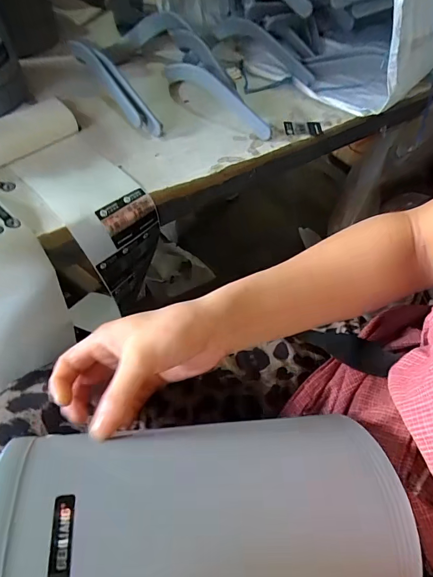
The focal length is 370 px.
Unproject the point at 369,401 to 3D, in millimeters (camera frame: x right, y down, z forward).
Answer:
(145, 107, 351)

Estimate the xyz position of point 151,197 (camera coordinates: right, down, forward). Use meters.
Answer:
(-0.079, -0.110, 0.447)

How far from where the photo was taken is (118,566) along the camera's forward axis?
21.0cm

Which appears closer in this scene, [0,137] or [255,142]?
[0,137]

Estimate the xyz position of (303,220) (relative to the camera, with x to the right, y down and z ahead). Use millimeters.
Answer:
(296, -233, 1263)

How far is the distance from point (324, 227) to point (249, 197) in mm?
371

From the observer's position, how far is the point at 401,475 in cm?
30.0

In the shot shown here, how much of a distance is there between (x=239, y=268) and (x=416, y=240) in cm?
94.8

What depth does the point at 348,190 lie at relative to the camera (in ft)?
2.21

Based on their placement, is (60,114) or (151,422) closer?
(151,422)

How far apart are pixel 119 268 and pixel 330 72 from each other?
1.498 feet

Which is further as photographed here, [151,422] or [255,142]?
[255,142]

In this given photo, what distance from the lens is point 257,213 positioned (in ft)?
3.79

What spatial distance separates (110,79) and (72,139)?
96 mm

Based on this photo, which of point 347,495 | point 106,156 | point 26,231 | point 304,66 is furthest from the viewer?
point 304,66

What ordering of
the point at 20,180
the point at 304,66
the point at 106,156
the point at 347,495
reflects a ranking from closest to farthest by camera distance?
the point at 347,495
the point at 20,180
the point at 106,156
the point at 304,66

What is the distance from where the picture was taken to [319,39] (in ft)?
2.24

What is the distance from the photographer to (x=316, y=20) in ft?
2.15

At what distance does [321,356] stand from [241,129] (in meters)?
0.33

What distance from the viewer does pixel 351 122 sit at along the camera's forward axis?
56.0 cm

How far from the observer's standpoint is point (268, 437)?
0.945 feet

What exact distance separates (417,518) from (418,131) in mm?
604

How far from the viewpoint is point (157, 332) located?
273 millimetres
